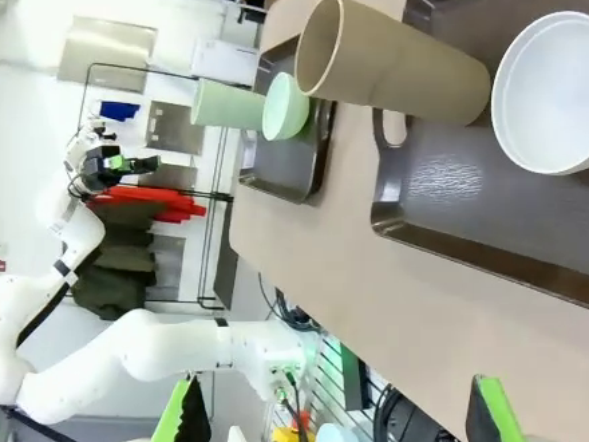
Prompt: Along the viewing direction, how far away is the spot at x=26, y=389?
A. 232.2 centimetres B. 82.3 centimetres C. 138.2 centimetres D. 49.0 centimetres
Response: B

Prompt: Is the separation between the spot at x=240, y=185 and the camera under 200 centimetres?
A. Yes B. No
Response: A

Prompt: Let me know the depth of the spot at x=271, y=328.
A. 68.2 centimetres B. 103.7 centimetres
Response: B

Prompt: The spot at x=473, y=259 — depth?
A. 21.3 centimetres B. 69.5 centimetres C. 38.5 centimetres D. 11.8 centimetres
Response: C

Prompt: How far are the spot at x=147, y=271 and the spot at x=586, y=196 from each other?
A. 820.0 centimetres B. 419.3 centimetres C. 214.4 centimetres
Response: B

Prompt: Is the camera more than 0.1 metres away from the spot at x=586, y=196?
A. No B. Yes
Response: B

